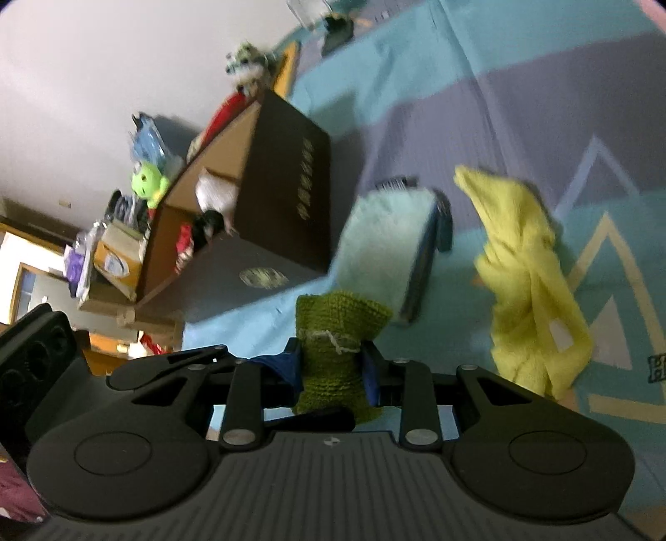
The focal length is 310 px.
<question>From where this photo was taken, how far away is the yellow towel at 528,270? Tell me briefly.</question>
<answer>The distance from the camera to the yellow towel at 528,270 is 0.138 m.</answer>
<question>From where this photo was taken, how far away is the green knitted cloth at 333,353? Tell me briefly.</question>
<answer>The distance from the camera to the green knitted cloth at 333,353 is 0.136 m.</answer>
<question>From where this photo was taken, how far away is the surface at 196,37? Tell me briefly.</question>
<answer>The distance from the camera to the surface at 196,37 is 0.528 m.</answer>
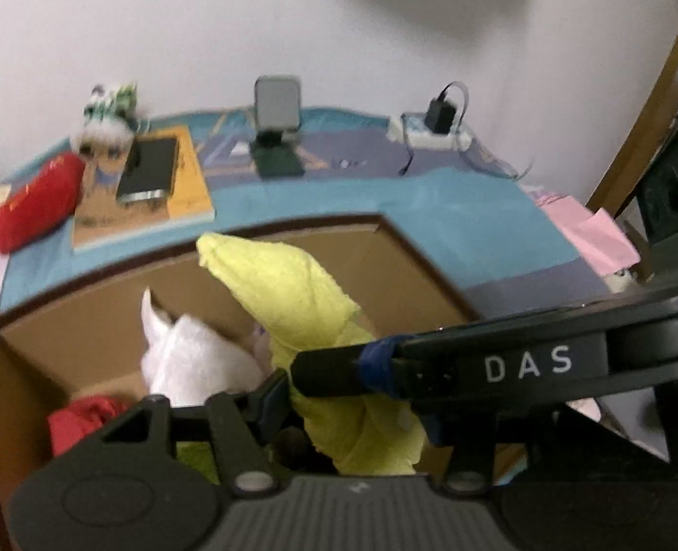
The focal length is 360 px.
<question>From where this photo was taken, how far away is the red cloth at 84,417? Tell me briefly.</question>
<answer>The distance from the camera to the red cloth at 84,417 is 0.166 m.</answer>
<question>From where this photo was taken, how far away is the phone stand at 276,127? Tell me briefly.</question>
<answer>The distance from the camera to the phone stand at 276,127 is 0.471 m.</answer>
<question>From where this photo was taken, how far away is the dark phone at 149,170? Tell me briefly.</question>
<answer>The distance from the camera to the dark phone at 149,170 is 0.414 m.</answer>
